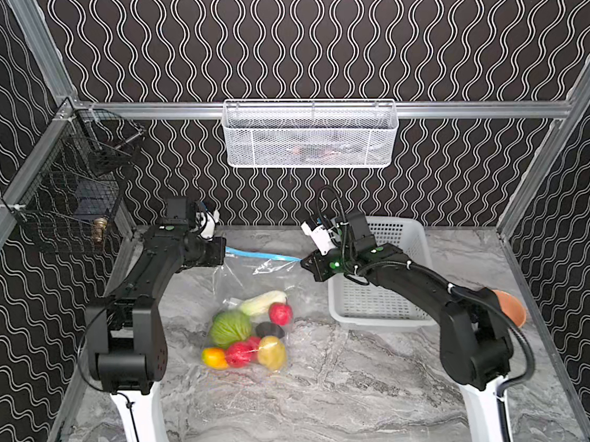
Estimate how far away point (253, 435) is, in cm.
84.4
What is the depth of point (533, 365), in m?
0.500
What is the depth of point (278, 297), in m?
0.983
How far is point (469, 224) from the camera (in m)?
1.253
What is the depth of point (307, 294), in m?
1.076
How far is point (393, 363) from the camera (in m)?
0.950
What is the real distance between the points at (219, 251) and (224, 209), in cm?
37.2
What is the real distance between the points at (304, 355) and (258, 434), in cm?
21.1
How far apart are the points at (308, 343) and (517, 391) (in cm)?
49.3
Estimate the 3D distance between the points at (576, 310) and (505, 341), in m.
0.489
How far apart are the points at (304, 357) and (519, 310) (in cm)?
54.2
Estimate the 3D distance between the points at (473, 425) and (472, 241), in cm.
70.5
